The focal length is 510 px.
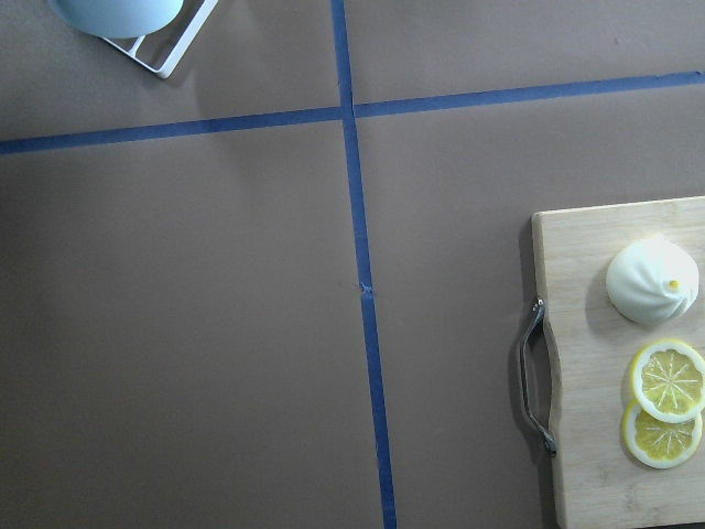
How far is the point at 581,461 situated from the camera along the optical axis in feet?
1.227

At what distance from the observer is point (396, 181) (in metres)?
0.383

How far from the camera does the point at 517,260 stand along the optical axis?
0.385 metres

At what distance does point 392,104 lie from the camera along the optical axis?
1.253 feet

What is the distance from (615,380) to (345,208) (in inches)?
9.21

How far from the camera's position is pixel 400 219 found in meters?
0.384

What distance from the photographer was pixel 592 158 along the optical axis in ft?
1.257

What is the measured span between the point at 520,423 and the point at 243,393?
210 millimetres

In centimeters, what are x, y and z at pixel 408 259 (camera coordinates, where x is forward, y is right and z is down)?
(38.5, 4.1, -0.6)

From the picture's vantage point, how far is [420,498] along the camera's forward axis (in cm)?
38.8

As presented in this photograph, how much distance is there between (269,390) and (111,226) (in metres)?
0.170

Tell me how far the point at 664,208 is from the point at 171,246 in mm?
364

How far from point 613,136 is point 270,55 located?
26.2cm

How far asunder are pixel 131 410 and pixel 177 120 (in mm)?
220

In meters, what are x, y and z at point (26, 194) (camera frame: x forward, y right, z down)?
(0.382, -0.244, -0.055)

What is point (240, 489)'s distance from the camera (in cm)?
38.7

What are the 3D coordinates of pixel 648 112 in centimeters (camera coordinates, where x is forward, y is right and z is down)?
(38.2, 22.1, -11.6)

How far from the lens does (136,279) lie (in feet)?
1.259
